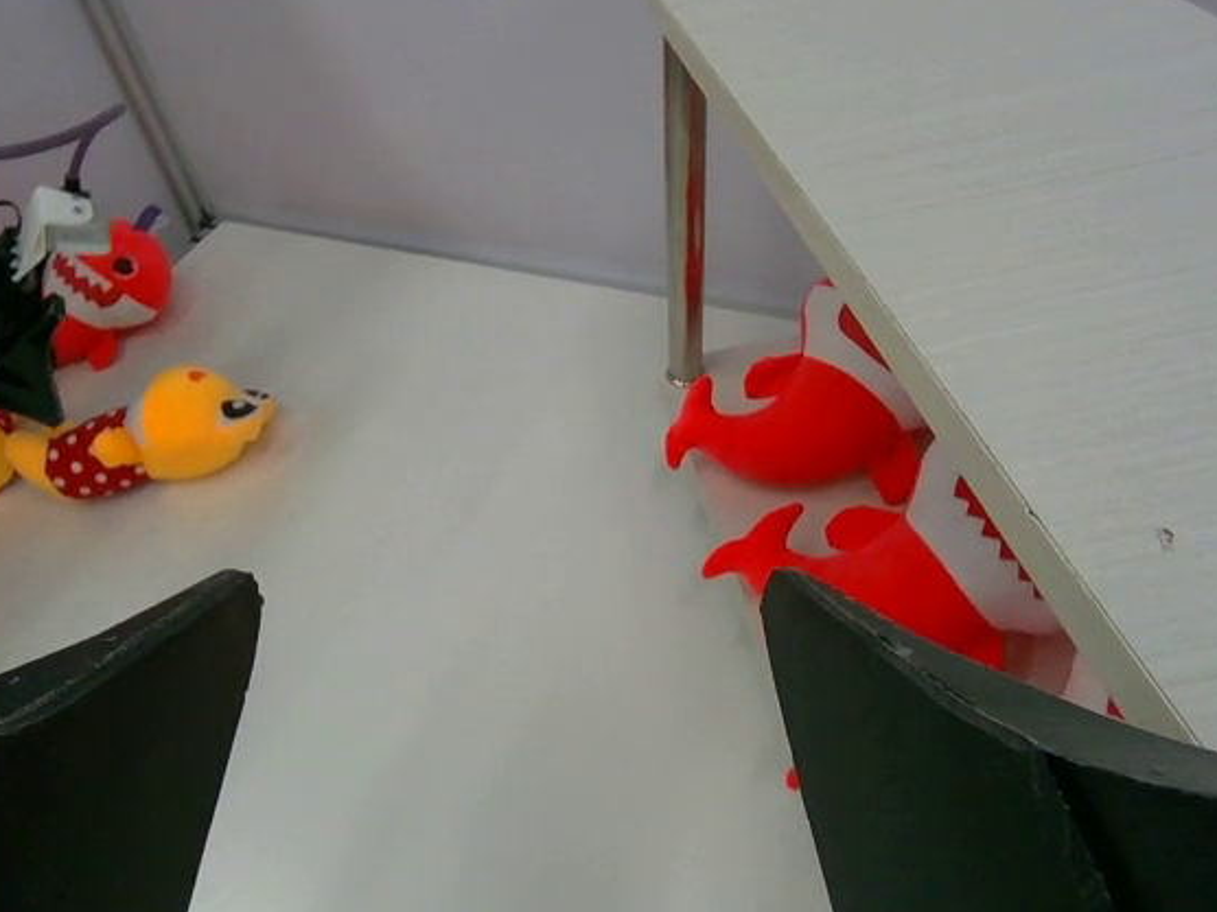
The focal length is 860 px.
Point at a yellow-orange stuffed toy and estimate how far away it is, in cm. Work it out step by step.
Pixel: (191, 423)
Edges: (36, 485), (262, 391)
Apparent size = √((262 − 36)² + (485 − 391)²) = 245 px
Real size ≈ 19.7 cm
Depth = focal length × real size ÷ apparent size = 860 × 19.7 ÷ 245 = 69.2 cm
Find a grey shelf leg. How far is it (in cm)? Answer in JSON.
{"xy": [688, 110], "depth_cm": 49.3}
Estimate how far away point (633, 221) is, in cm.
82.4
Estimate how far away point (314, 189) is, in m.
0.972
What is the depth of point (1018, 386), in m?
0.226
